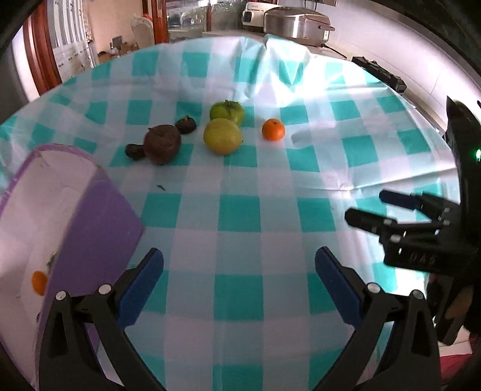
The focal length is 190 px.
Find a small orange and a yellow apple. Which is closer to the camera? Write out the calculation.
Small orange: at (273, 129), depth ≈ 31.9 cm
Yellow apple: at (222, 136), depth ≈ 28.0 cm
Comparison: 28.0 < 31.9
Answer: yellow apple
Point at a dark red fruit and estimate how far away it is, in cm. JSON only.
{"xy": [161, 144], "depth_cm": 25.7}
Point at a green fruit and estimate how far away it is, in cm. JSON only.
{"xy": [227, 111], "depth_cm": 30.6}
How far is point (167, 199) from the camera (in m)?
0.257
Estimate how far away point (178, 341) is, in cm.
15.5
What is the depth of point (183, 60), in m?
0.286
